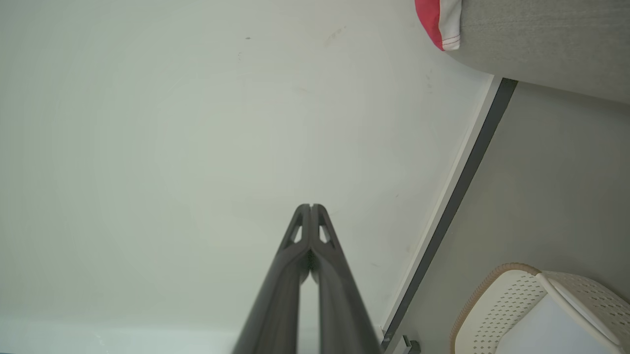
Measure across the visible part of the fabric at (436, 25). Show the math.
Physical size ≈ 3.9 cm
Endpoints: (423, 25), (459, 25)
Size in pixels = 459 − 423 = 36 px
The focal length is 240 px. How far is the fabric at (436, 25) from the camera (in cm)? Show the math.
Depth = focal length × physical size / size in pixels = 240 × 3.9 / 36 = 26.0 cm
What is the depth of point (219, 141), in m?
0.56
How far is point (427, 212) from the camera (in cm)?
69.9
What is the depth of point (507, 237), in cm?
53.1
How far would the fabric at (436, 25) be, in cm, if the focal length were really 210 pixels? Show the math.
Depth = focal length × physical size / size in pixels = 210 × 3.9 / 36 = 22.8 cm
